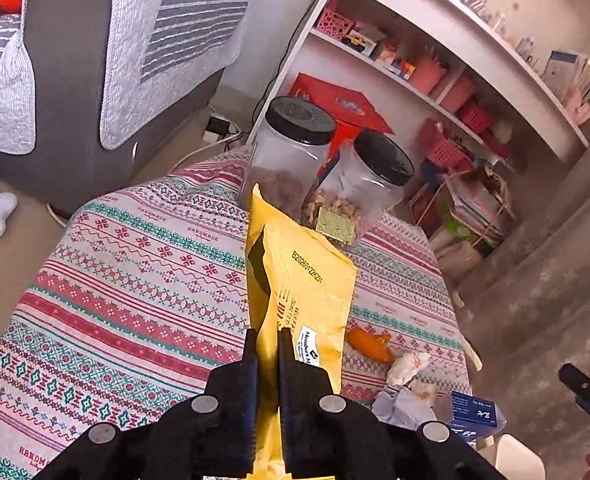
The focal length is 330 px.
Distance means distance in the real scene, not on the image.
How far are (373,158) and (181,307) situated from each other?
0.953ft

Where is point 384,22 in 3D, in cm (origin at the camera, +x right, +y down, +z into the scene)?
(31.7, -73.7, 91.6)

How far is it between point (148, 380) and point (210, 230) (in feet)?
0.703

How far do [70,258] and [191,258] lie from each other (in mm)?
142

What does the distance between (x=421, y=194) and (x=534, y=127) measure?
0.606 metres

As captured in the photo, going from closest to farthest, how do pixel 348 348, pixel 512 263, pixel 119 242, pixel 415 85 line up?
1. pixel 119 242
2. pixel 348 348
3. pixel 512 263
4. pixel 415 85

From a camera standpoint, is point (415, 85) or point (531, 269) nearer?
point (531, 269)

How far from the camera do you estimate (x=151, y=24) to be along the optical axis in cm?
39.7

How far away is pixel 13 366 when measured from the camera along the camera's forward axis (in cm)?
19.6

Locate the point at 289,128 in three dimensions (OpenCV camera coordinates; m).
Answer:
(-0.006, -0.134, 0.383)

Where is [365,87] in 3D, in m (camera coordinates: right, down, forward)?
(0.278, -0.581, 1.153)

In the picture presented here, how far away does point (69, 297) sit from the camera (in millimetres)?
266

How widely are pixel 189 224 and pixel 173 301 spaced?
4.62 inches

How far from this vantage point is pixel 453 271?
1112 millimetres

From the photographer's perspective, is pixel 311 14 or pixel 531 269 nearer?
pixel 311 14

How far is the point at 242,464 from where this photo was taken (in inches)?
2.28

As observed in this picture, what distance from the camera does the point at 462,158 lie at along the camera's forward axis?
43.88 inches

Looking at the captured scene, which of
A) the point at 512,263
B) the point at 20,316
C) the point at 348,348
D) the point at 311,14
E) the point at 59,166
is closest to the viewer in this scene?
the point at 20,316

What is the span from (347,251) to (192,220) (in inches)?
9.54

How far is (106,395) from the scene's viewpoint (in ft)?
0.755

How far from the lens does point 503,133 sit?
99.4cm

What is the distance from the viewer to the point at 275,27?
1.000 metres

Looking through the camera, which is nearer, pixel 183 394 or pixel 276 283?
pixel 276 283
